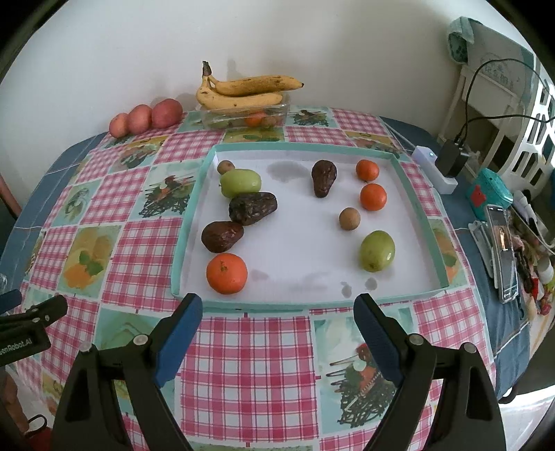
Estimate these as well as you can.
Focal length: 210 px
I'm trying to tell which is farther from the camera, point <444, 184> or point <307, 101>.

point <307, 101>

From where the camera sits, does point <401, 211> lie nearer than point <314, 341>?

no

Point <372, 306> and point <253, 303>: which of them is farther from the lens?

point <253, 303>

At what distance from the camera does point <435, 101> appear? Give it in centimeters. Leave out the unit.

39.6

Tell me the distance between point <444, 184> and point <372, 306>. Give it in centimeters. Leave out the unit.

35.1

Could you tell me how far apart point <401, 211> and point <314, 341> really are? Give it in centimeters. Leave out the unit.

21.1

